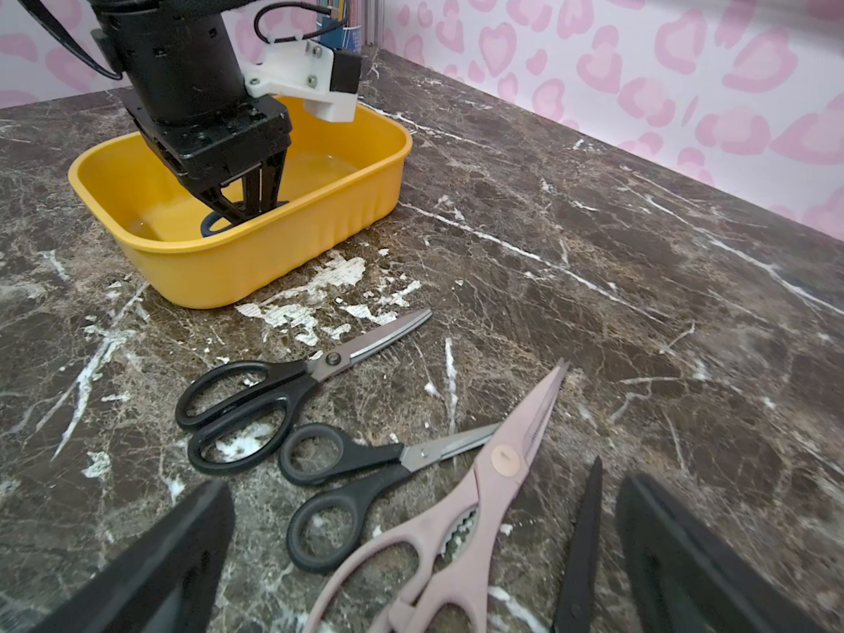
Does the TCP fall short of the yellow storage box at (344, 160) after 30 cm along its heading? Answer in JSON. Answer: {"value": true}
Along the direction of approach, how far does the black scissors at (292, 379) lie ahead of the tips? (in cm) Answer in JSON. Answer: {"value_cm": 13.2}
Right or left: which way to slide the gripper toward the small scissors at (352, 498)? Answer in JSON. Answer: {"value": "left"}
Quick check: fingertips to the small scissors at (352, 498), along the approach axis, how far? (in cm) Answer in JSON. Answer: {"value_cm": 7.2}
Give the horizontal offset in the image from the fingertips to the black scissors at (292, 379). (in cm) Answer in JSON. Count right as positive. Answer: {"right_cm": -7.9}
In which lateral direction, left or right, does the yellow storage box at (344, 160) sit relative to the gripper? Answer in JSON. Answer: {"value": "left"}
